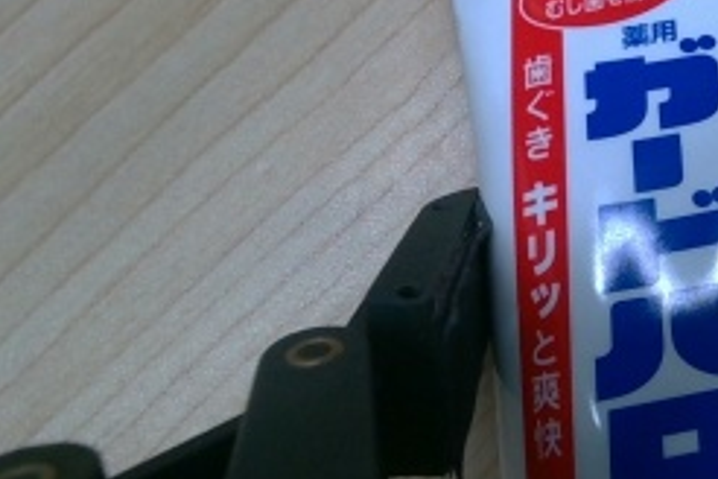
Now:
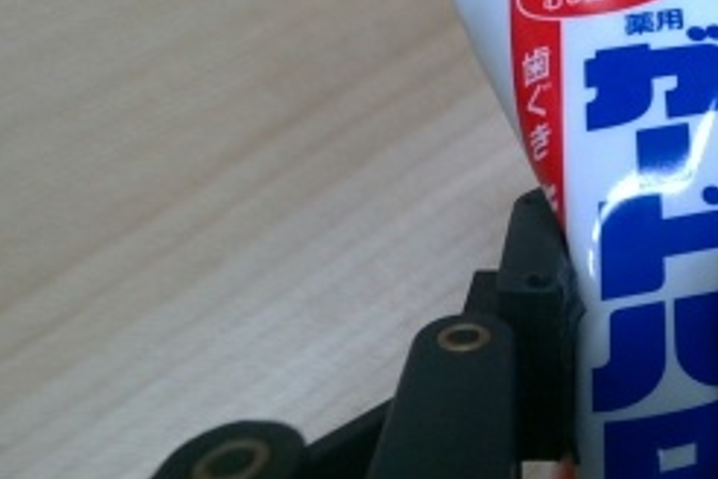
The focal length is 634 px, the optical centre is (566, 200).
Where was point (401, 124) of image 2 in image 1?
[125, 56]
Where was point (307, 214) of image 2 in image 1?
[0, 225]
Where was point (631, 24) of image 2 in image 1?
moved
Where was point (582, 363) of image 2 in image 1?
moved
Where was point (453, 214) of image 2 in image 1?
[231, 194]
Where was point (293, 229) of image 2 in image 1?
out of view
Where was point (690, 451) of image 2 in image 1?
moved
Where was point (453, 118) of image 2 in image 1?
[209, 34]
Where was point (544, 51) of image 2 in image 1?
moved
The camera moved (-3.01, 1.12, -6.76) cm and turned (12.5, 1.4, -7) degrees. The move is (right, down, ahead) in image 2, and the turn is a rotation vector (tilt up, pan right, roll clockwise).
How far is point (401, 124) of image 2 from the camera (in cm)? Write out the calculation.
Match in image 1: (125, 56)
Lens distortion: small
Corrected for the turn = (125, 56) rotated by (-12.5, -1.4, 7) degrees = (129, 143)
Shift in x = 129 - 401 = -272 px
Pixels from centre = 129 - 566 = -437 px
Depth = (focal length · move right - pixels from centre · move ahead) / shift = (634 · (-3.01) - (-437) · (-6.76)) / (-272) = (-1908.34 - 2954.12) / (-272) = -4862.46 / (-272) = 17.9 cm
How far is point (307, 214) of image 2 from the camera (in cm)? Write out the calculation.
Match in image 1: (0, 225)
Lens distortion: too large to triangulate
Depth by eye ≈ 16.9 cm
